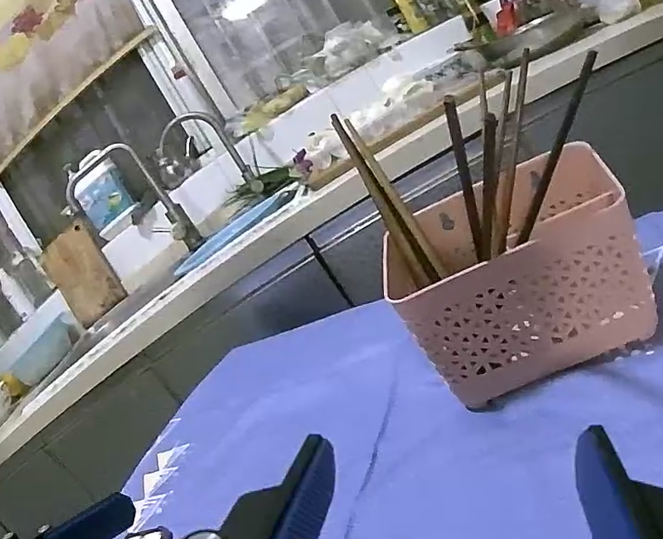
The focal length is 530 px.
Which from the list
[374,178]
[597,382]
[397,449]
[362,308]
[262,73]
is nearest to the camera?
[597,382]

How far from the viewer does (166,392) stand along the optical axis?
0.924 meters

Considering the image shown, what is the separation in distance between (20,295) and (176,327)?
0.946m

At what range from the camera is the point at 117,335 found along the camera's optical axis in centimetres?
92.8

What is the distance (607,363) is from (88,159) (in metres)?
1.418

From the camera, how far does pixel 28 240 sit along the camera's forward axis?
56.59 inches

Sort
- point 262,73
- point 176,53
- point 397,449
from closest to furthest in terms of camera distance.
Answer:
point 397,449 → point 176,53 → point 262,73

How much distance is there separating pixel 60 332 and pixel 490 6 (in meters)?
1.424

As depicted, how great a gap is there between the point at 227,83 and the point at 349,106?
0.414 m

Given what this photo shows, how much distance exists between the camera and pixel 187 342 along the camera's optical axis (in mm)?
896

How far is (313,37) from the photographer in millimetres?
1433

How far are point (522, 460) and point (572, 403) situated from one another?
1.95 inches

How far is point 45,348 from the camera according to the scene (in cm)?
127.3

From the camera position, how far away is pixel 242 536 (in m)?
0.086

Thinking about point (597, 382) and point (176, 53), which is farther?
point (176, 53)

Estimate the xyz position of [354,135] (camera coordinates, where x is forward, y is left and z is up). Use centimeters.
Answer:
(41.7, -1.6, 10.8)

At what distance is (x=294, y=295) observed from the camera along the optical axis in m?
0.870

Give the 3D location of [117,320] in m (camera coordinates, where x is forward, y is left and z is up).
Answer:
(1.219, 0.534, -0.113)

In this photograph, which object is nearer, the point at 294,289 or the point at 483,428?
the point at 483,428

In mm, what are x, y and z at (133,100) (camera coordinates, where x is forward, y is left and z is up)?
(1363, 579, 473)

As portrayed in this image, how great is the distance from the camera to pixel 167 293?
36.27 inches

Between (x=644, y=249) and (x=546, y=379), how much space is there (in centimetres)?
16.5

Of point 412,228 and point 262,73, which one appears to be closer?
point 412,228
